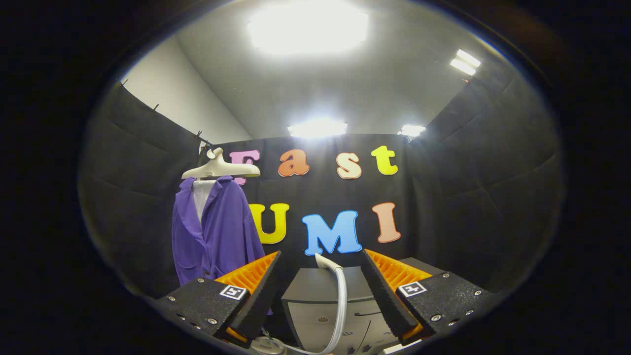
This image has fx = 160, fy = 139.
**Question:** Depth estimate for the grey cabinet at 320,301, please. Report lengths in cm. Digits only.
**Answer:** 33.7

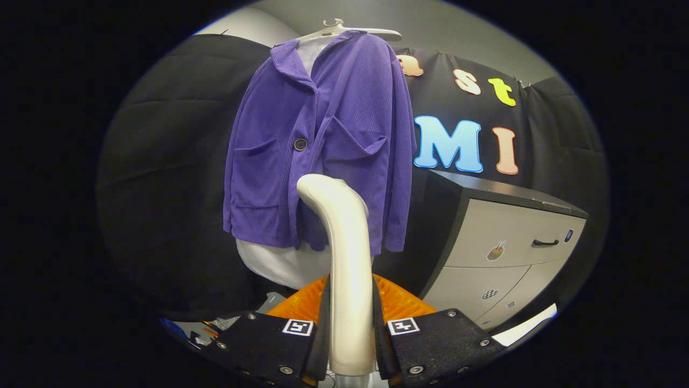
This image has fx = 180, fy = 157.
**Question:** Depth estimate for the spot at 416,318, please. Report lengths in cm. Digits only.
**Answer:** 6.3

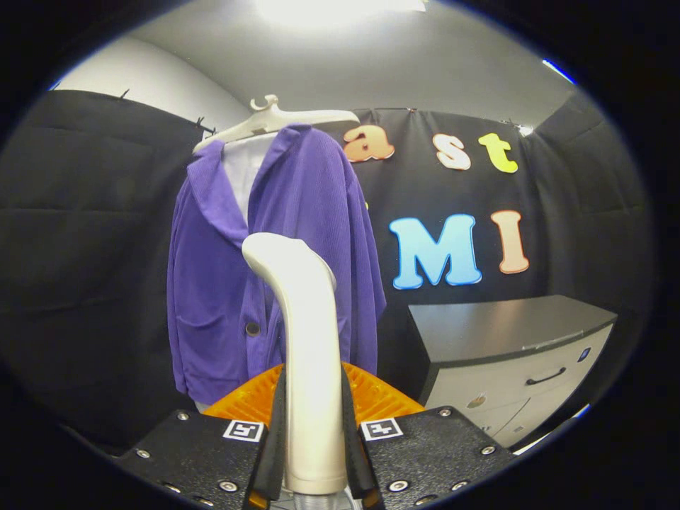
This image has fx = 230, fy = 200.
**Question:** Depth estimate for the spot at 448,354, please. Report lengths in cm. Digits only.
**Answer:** 28.0

